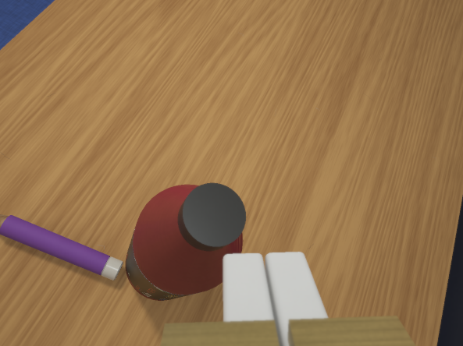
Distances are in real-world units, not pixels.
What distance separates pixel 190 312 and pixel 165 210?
159 mm

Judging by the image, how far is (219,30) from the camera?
17.16 inches

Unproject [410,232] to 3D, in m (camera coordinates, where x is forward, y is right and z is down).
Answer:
(0.418, 0.206, 0.069)

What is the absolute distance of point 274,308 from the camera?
0.273 ft

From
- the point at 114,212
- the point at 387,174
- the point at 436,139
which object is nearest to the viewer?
the point at 114,212

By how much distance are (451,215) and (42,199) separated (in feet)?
1.49

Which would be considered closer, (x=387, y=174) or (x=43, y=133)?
(x=43, y=133)

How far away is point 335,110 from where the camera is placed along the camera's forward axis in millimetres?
448

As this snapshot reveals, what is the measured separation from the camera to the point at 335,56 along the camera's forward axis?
18.93 inches

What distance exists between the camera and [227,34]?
0.44 m

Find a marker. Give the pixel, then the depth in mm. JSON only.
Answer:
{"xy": [55, 244], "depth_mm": 287}

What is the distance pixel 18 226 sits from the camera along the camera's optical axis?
284mm

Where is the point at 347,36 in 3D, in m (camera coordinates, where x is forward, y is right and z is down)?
(0.502, 0.158, -0.188)

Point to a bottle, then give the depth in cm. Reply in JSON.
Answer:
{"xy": [172, 253], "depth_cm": 18.5}

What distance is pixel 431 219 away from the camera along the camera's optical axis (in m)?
0.43

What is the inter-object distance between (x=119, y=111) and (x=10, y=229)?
0.14 meters

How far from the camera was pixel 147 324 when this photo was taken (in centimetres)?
30.2

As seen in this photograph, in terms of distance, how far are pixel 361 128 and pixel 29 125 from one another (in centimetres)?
36.4
